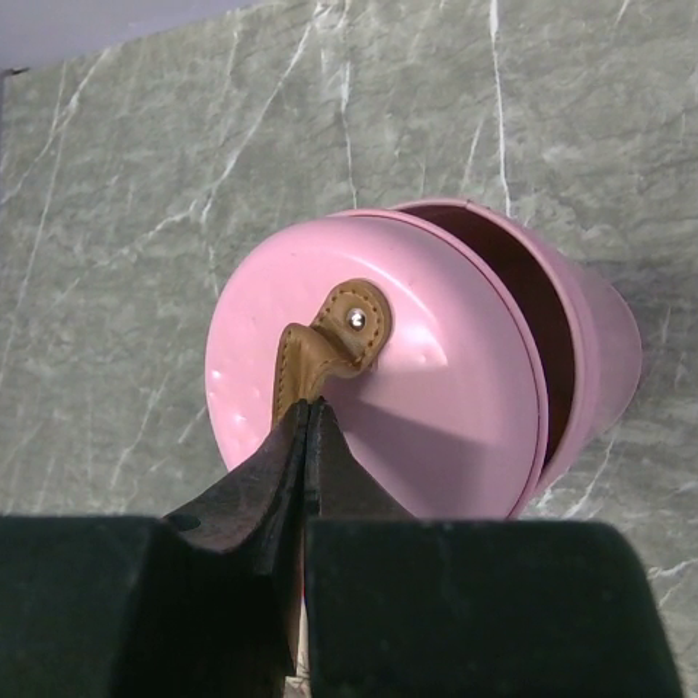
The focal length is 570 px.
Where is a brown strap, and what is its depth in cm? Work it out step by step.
Location: (343, 341)
Endpoints: (274, 391), (386, 299)
Size in the image = √((386 - 274)² + (391 - 299)²) = 145 px
Real size ≈ 3.7 cm
Distance from the camera = focal length · real size / size in the image = 570 · 3.7 / 145 = 14.5 cm
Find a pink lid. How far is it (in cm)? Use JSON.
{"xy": [444, 422], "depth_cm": 13.4}
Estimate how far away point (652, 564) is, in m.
0.280
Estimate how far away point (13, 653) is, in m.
0.029
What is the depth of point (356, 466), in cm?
10.1
